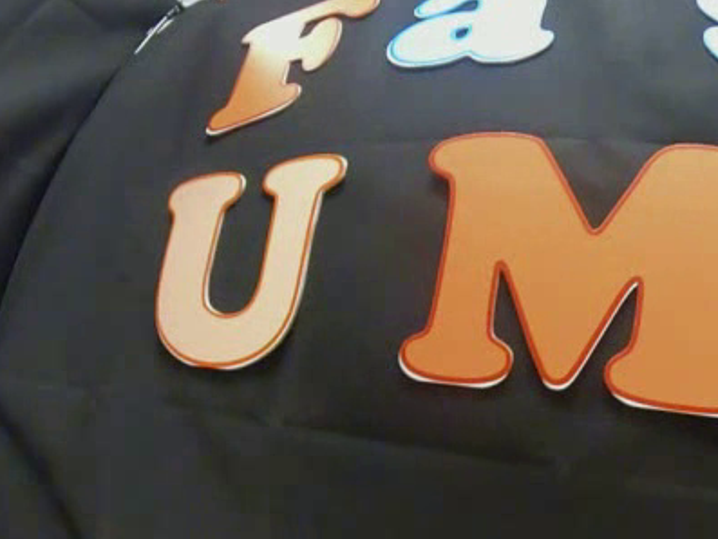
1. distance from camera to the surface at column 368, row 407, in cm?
61.1 centimetres
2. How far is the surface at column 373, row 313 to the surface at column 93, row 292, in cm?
59.5 centimetres
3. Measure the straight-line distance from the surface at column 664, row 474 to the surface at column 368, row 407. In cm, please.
32.1 centimetres
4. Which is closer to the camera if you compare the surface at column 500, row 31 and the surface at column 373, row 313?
The surface at column 373, row 313
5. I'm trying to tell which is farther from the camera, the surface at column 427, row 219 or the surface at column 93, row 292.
The surface at column 93, row 292
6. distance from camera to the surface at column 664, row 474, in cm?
45.5 centimetres
